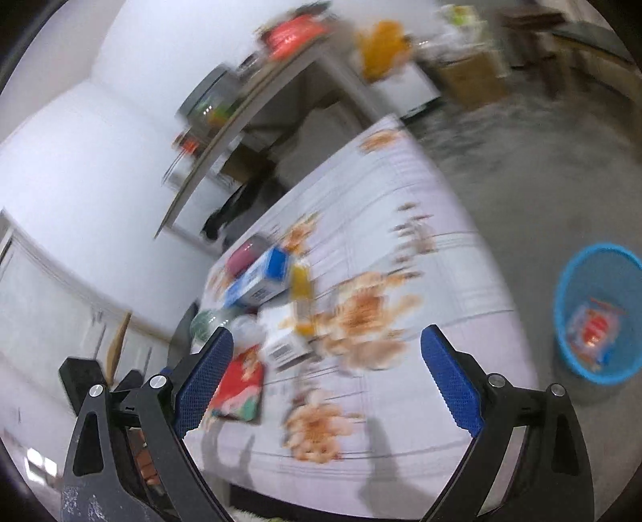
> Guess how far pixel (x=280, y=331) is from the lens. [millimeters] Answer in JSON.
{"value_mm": 270}
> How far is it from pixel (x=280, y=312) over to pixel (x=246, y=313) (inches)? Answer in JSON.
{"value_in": 3.2}
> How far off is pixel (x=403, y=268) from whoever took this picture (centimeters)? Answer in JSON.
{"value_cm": 20.9}
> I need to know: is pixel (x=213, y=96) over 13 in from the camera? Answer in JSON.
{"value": true}
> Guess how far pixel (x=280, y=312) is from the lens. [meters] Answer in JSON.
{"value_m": 0.287}
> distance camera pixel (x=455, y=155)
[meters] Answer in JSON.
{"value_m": 0.871}
